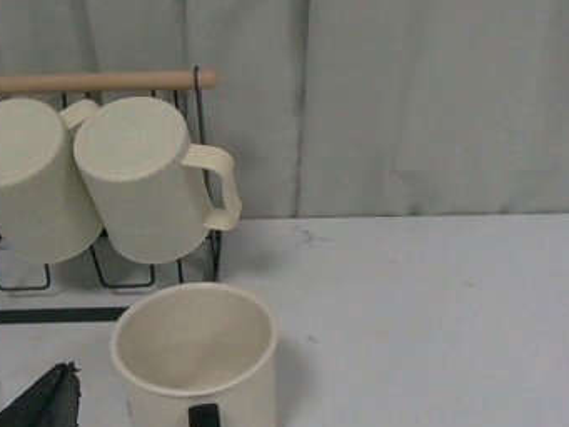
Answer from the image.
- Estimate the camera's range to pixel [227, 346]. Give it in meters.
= 0.42
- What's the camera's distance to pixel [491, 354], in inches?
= 19
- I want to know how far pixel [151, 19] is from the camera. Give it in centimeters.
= 50
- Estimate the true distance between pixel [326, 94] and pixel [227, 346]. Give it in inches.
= 9
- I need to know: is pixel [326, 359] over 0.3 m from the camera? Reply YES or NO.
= YES
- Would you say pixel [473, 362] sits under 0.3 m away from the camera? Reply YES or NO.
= NO
